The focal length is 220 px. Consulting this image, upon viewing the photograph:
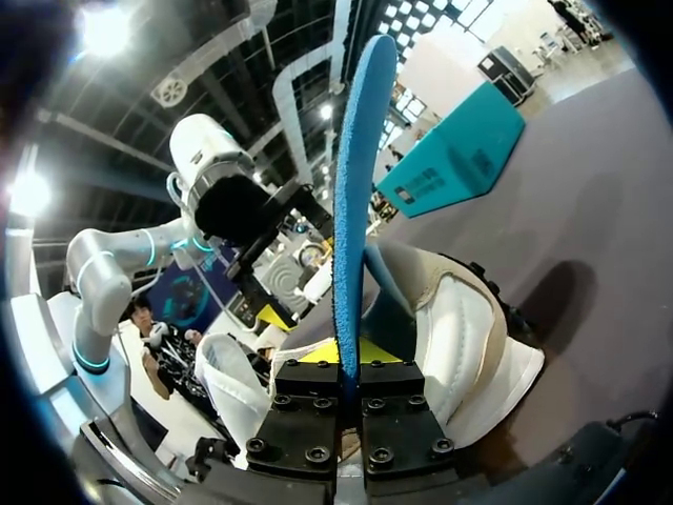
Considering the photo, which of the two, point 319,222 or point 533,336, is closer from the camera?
point 533,336

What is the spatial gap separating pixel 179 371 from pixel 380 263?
1.494m

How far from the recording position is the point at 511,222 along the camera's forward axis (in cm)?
21.1

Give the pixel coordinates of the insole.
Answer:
[352, 178]

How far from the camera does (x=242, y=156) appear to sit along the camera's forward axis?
237 millimetres

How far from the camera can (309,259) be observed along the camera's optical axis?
315.7 centimetres

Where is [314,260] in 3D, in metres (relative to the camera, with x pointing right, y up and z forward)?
(-0.518, -0.022, 3.130)

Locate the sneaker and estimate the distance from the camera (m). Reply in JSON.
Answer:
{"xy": [464, 326], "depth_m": 0.086}

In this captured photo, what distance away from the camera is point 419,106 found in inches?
204.75

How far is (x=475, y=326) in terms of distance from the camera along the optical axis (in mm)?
86

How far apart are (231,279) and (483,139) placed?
45.0 centimetres

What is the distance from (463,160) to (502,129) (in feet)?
0.530

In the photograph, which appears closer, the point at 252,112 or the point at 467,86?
the point at 467,86

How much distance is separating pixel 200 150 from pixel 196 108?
5894 mm

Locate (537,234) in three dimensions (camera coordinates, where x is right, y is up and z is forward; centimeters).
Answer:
(18.2, 2.4, 15.9)

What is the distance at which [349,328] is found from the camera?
0.286 ft

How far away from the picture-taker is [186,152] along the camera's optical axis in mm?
217

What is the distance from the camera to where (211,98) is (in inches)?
137.05

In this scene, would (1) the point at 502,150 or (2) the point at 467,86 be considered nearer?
(1) the point at 502,150
